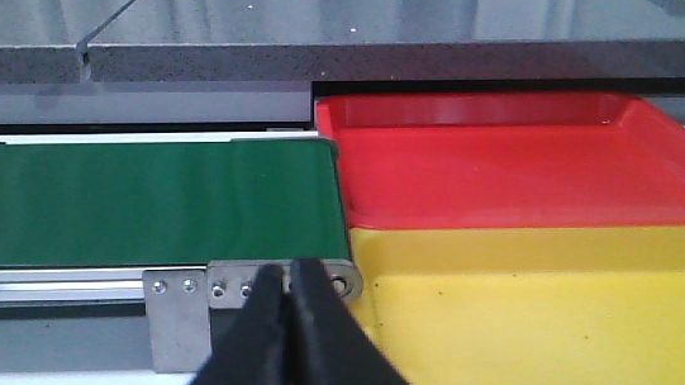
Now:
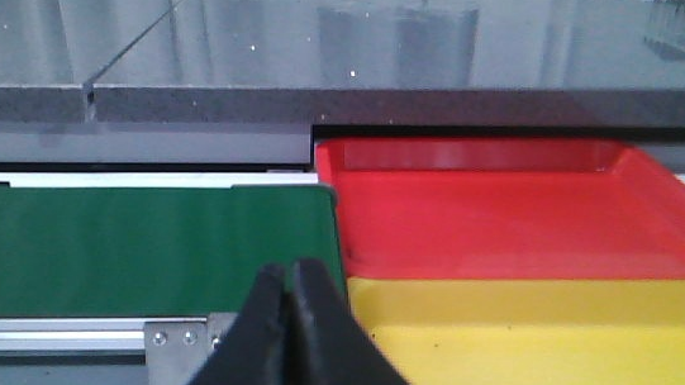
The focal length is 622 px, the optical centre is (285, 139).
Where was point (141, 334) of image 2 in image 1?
[140, 284]
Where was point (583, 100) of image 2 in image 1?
[588, 52]
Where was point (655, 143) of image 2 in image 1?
[661, 95]
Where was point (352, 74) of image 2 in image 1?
[353, 30]
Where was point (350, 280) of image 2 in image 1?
[352, 231]
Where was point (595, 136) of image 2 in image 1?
[601, 89]
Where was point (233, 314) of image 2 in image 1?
[234, 261]
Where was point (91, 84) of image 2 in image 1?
[86, 43]
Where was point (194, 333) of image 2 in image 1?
[194, 281]
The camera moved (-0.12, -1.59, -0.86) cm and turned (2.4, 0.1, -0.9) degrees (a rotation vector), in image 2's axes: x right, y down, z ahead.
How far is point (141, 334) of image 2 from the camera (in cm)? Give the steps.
Same point in image 1: (140, 284)
Lens distortion: small
Without the rotation = (140, 284) rotated by (-2.4, -0.1, 0.9) degrees = (135, 309)
Parallax in y = 309 - 334 = -25 px
Pixels from centre = 309 - 139 = 170 px
Depth = (focal length * move down - pixels from centre * move ahead) / parallax = (622 * (-1.59) - 170 * (-0.86)) / (-25) = (-988.98 - (-146.2)) / (-25) = -842.78 / (-25) = 33.7 cm
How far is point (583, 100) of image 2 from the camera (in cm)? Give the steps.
Same point in image 1: (588, 52)
Lens distortion: small
Without the rotation = (588, 52) rotated by (-2.4, -0.1, 0.9) degrees = (586, 83)
Parallax in y = 83 - 100 = -17 px
Pixels from centre = 83 - 139 = -56 px
Depth = (focal length * move down - pixels from centre * move ahead) / parallax = (622 * (-1.59) - (-56) * (-0.86)) / (-17) = (-988.98 - 48.16) / (-17) = -1037.14 / (-17) = 61.0 cm
